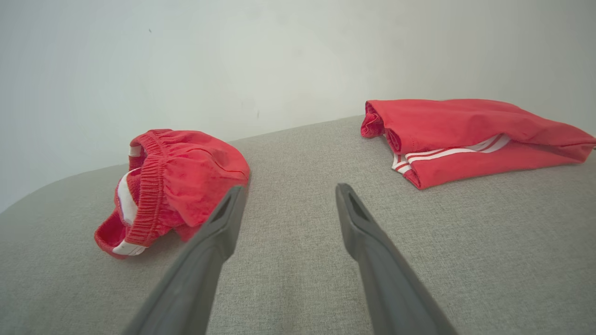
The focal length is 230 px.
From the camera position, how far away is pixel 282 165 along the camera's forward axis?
0.318 metres

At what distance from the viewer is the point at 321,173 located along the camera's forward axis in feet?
0.923

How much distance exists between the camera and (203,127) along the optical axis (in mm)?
622

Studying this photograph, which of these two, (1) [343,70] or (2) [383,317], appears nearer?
(2) [383,317]

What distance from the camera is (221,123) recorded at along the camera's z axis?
0.619 metres

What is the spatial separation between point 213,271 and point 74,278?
0.267m

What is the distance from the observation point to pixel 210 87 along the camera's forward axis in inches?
22.47

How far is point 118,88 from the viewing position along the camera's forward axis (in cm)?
57.2

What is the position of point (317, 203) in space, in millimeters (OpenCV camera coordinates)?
(19, 19, 242)

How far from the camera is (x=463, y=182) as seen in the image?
227mm

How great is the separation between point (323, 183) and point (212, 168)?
0.123 m

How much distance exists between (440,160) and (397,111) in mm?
110

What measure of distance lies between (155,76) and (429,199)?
2.152 ft

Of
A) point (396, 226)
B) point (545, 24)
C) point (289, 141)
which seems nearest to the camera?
point (396, 226)

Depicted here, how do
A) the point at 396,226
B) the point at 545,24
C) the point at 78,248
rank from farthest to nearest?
the point at 545,24
the point at 78,248
the point at 396,226

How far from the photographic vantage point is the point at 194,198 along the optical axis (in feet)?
0.650

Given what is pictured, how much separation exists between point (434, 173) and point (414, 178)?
0.063 ft

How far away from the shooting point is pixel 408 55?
52.9cm

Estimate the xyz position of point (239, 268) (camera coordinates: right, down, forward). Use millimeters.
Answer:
(-53, 74, 200)

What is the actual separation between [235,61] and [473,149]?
0.520 metres

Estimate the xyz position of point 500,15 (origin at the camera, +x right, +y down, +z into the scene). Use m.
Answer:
(0.453, -0.381, 0.480)

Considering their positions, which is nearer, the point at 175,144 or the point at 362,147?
the point at 175,144
